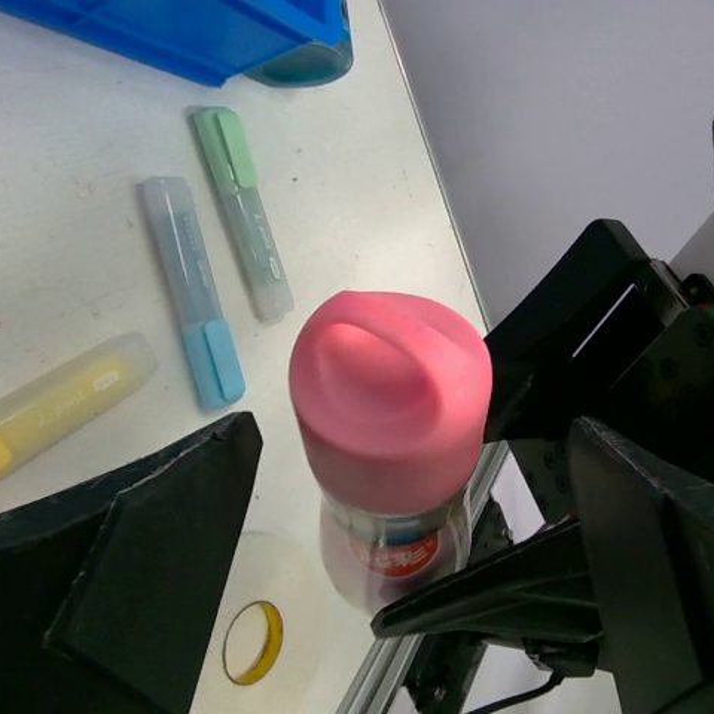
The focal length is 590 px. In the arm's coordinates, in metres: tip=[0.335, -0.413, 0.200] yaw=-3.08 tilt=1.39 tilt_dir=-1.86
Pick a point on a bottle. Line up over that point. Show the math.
Bottle: at (391, 372)
Spot straight below the gripper: (31, 463)
Gap right in the picture ~ -0.030 m (as if seen from straight overhead; perspective puts the point's pixel right of the landing spot)
Gap up in the picture ~ 0.007 m
Picture right, in the arm's axes = (cos(yaw), sin(yaw)) = (cos(-3.08), sin(-3.08)) = (-0.998, -0.062)
Picture up, in the arm's axes = (-sin(yaw), cos(yaw)) = (0.062, -0.998)
Move = gap right * picture right + gap up * picture up = -0.030 * (-0.998, -0.062) + 0.007 * (0.062, -0.998) = (0.030, -0.005) m
Target = tip + move = (0.335, -0.413) + (0.030, -0.005) = (0.365, -0.418) m
Distance to move = sqrt(0.030**2 + (-0.005)**2) = 0.030 m
Lined up before moving (within 0.02 m)? 0.030 >= 0.02, so no
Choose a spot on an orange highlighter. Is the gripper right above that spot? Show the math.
Orange highlighter: at (24, 423)
Spot straight below the gripper: (31, 463)
Gap right in the picture ~ -0.013 m
Gap up in the picture ~ 0.014 m
Picture right, in the arm's axes = (cos(yaw), sin(yaw)) = (cos(-3.08), sin(-3.08)) = (-0.998, -0.062)
Picture up, in the arm's axes = (-sin(yaw), cos(yaw)) = (0.062, -0.998)
Move = gap right * picture right + gap up * picture up = -0.013 * (-0.998, -0.062) + 0.014 * (0.062, -0.998) = (0.014, -0.013) m
Target = tip + move = (0.335, -0.413) + (0.014, -0.013) = (0.349, -0.426) m
Distance to move = sqrt(0.014**2 + (-0.013)**2) = 0.019 m
Lined up (within 0.02 m)? 0.019 < 0.02, so yes
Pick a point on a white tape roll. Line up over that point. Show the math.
White tape roll: at (262, 655)
Spot straight below the gripper: (31, 463)
Gap right in the picture ~ 0.137 m
Gap up in the picture ~ -0.091 m
Picture right, in the arm's axes = (cos(yaw), sin(yaw)) = (cos(-3.08), sin(-3.08)) = (-0.998, -0.062)
Picture up, in the arm's axes = (-sin(yaw), cos(yaw)) = (0.062, -0.998)
Move = gap right * picture right + gap up * picture up = 0.137 * (-0.998, -0.062) + (-0.091) * (0.062, -0.998) = (-0.142, 0.082) m
Target = tip + move = (0.335, -0.413) + (-0.142, 0.082) = (0.193, -0.331) m
Distance to move = sqrt((-0.142)**2 + 0.082**2) = 0.164 m
Lined up before moving (within 0.02 m)? 0.164 >= 0.02, so no
